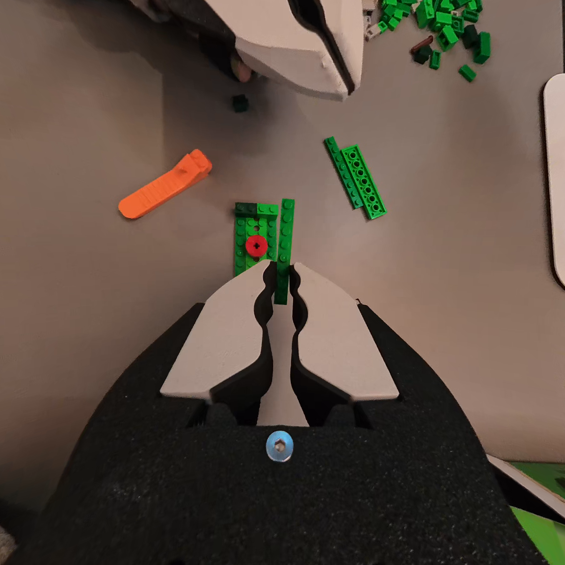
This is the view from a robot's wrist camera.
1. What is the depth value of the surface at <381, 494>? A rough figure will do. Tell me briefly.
The range from the camera to the surface at <381, 494> is 4 centimeters.
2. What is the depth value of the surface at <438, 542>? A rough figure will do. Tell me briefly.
The range from the camera to the surface at <438, 542> is 4 centimeters.
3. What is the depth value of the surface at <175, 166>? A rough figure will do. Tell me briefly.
The range from the camera to the surface at <175, 166> is 18 centimeters.
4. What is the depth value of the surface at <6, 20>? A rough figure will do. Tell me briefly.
The range from the camera to the surface at <6, 20> is 17 centimeters.
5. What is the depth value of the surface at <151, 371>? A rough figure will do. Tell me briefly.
The range from the camera to the surface at <151, 371> is 7 centimeters.
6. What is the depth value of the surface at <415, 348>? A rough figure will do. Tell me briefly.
The range from the camera to the surface at <415, 348> is 20 centimeters.
